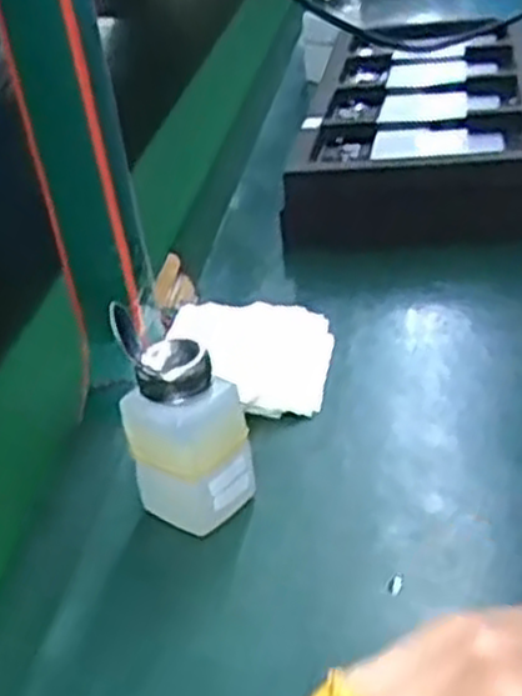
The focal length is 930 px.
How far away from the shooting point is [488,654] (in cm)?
25.0

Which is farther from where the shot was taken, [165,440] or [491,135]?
[491,135]

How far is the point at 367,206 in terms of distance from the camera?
2.576 feet

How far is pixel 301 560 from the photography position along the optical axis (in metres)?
0.492

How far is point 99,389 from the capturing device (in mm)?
631

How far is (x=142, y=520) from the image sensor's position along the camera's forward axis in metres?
0.531

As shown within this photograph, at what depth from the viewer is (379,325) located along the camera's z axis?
27.31 inches

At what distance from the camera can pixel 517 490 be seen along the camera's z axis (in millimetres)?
514

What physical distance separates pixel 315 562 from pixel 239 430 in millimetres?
84

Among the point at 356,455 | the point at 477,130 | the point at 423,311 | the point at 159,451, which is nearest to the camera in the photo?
the point at 159,451

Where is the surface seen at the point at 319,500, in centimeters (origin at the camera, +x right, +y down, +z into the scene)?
(3.3, 8.8, 52.8)

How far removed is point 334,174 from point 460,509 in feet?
1.220

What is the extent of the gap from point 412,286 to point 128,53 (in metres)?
1.202

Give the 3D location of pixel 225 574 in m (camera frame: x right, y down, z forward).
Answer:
(-0.019, 0.121, 0.487)

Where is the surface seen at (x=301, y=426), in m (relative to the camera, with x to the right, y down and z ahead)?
(0.026, 0.052, 0.598)

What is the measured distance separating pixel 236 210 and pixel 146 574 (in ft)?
1.513

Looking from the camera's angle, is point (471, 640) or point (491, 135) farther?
point (491, 135)

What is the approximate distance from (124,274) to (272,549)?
0.216 meters

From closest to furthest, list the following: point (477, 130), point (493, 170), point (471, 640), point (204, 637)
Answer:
1. point (471, 640)
2. point (204, 637)
3. point (493, 170)
4. point (477, 130)

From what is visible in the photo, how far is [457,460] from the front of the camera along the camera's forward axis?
540 millimetres

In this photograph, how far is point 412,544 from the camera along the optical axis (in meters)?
0.494

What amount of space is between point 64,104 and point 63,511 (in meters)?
0.232

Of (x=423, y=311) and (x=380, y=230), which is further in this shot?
(x=380, y=230)
